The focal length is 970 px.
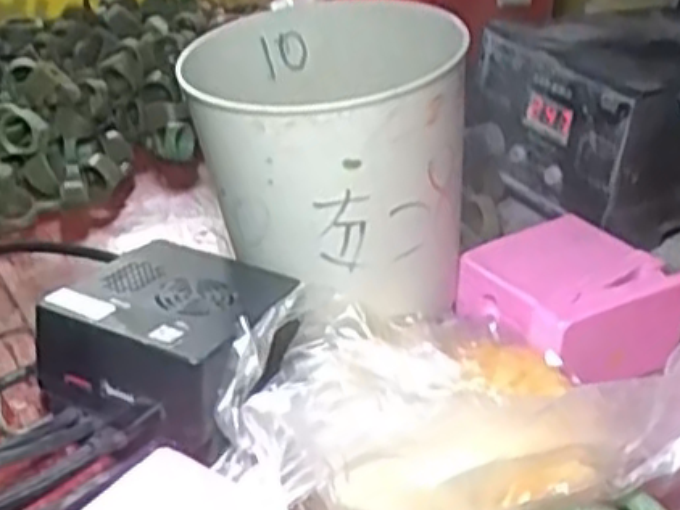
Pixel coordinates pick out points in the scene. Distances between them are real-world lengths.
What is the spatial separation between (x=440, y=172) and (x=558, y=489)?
0.137m

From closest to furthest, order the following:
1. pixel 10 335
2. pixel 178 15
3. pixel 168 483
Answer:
pixel 168 483, pixel 10 335, pixel 178 15

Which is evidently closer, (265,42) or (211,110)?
(211,110)

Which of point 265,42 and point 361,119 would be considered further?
point 265,42

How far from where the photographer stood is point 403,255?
1.277 feet

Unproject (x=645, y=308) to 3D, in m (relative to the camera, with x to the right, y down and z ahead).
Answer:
(0.124, 0.022, 0.392)

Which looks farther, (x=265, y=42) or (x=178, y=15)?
(x=178, y=15)

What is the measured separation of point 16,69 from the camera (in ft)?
1.935

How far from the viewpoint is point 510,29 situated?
517 millimetres

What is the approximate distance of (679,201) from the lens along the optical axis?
1.609 ft

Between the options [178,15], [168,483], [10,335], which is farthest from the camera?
[178,15]

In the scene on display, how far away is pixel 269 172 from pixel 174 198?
0.201 m

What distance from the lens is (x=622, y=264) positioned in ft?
1.349

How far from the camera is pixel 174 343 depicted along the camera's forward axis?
1.094ft

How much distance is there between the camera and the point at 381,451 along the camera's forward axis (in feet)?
0.868

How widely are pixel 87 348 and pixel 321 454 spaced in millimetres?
123

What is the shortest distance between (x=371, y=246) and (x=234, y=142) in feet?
0.222

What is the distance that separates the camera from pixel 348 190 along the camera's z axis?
364mm

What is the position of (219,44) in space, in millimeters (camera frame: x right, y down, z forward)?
(-52, -91, 418)

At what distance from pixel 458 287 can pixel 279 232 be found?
9.4cm

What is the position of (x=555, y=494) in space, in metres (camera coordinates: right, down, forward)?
(0.068, 0.075, 0.300)

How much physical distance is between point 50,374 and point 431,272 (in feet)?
0.521

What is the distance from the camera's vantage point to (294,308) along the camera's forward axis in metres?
0.354
